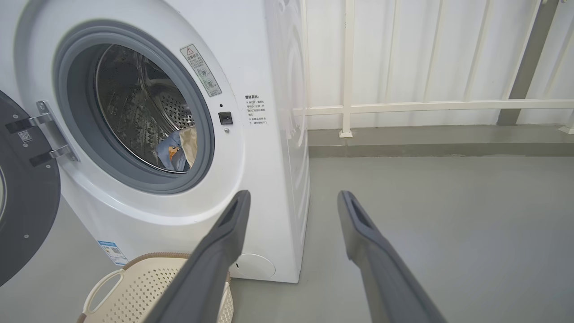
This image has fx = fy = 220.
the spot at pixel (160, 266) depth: 20.7 inches
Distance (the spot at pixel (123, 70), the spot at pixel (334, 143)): 34.1 inches
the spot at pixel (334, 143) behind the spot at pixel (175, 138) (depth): 20.6 inches
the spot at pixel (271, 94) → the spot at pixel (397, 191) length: 28.0 inches
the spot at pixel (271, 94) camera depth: 12.4 inches
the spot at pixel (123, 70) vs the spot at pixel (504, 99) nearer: the spot at pixel (123, 70)
